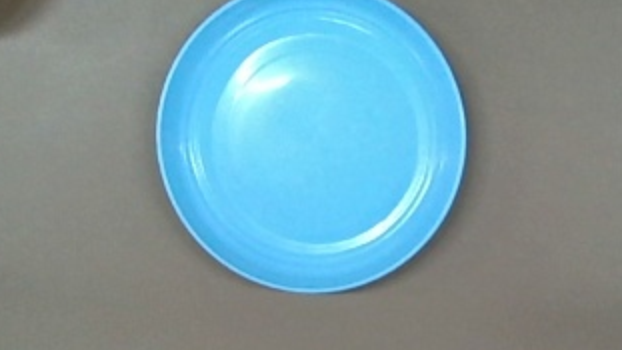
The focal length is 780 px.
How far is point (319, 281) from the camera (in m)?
0.523
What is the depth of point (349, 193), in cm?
52.0
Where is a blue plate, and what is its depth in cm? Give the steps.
Position in the image: (311, 133)
Edges: (157, 137), (467, 137)
Apparent size = 467 - 157 = 310 px
Real size ≈ 20.2 cm
Distance from the camera = focal length * real size / apparent size = 780 * 20.2 / 310 = 50.8 cm
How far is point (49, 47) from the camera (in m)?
0.518
